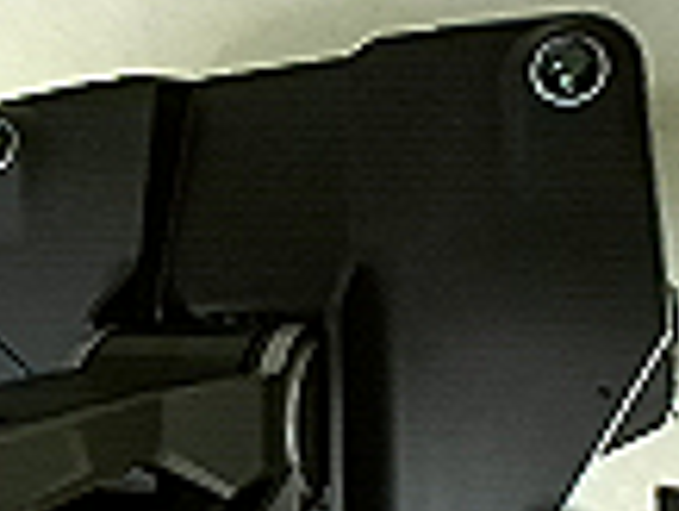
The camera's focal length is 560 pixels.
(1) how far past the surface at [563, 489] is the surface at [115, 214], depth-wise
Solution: about 15.7 cm
